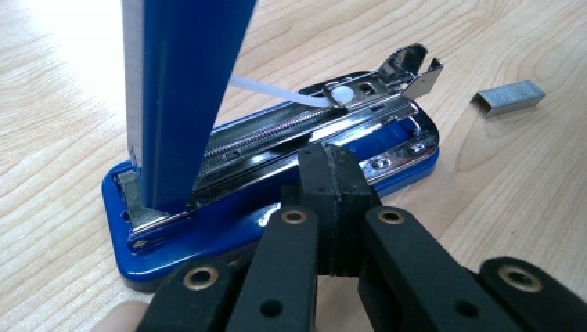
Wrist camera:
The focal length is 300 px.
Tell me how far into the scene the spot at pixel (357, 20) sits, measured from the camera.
Somewhere near 7.9 inches.
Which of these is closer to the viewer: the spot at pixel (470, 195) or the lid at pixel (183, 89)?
The lid at pixel (183, 89) is closer to the camera.
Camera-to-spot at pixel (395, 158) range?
Around 4.6 inches.
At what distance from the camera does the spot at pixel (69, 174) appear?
Approximately 4.8 inches.
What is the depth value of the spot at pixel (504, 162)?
Looks like 5.5 inches.
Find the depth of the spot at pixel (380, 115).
4.7 inches, roughly.
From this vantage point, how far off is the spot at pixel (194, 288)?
Roughly 2.2 inches from the viewpoint.
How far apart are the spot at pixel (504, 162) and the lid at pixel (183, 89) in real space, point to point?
Looks like 5.7 inches.
